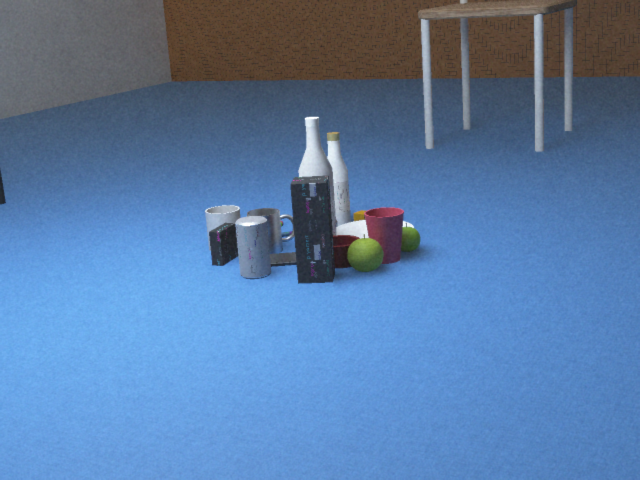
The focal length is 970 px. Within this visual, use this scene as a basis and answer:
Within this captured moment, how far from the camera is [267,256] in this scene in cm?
203.7

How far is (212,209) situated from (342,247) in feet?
1.281

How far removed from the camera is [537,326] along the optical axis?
65.73 inches

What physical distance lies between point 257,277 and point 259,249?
0.060 m

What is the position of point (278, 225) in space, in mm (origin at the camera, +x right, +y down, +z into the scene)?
(-94, -33, 2201)

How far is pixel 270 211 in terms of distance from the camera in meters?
2.242

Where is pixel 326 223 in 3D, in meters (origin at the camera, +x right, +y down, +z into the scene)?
(0.013, -0.033, 1.946)

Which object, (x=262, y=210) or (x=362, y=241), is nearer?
(x=362, y=241)

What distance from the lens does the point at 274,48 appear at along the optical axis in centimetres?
569.7

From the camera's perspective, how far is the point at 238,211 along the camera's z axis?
7.388ft

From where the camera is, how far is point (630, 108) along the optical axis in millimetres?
3854

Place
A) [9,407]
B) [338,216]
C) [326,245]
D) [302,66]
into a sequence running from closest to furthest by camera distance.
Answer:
[9,407]
[326,245]
[338,216]
[302,66]

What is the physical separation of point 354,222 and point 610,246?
0.598m

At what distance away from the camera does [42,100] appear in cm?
512.7

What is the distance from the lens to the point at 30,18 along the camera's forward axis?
5013 millimetres

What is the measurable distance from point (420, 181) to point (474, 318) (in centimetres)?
114.9

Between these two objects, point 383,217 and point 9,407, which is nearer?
point 9,407
